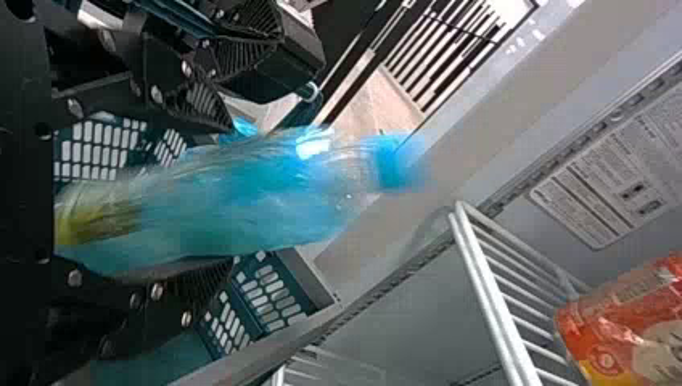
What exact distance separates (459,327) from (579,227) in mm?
199

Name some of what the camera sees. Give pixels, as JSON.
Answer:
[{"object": "basket wall", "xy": [262, 293]}, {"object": "bottle", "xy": [266, 193]}]

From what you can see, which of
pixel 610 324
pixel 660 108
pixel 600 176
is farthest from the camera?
pixel 600 176

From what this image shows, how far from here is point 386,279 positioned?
383 millimetres

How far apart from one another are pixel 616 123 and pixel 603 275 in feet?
0.69

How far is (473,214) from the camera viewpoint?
300 mm

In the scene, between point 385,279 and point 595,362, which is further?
point 385,279

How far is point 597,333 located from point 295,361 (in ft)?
1.08

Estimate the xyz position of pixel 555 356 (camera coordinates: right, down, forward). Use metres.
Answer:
(0.136, 0.107, 0.224)

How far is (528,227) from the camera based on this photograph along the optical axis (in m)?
0.34

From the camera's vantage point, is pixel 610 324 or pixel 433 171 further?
pixel 433 171

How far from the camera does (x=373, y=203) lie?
31.6 cm

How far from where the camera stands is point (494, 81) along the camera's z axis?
0.831ft

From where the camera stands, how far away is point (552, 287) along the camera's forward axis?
1.064 ft

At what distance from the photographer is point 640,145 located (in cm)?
28.5

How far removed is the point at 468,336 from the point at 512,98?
1.136ft

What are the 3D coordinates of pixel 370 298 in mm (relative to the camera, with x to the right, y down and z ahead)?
(28, 124, 405)

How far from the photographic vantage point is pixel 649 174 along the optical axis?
305 mm
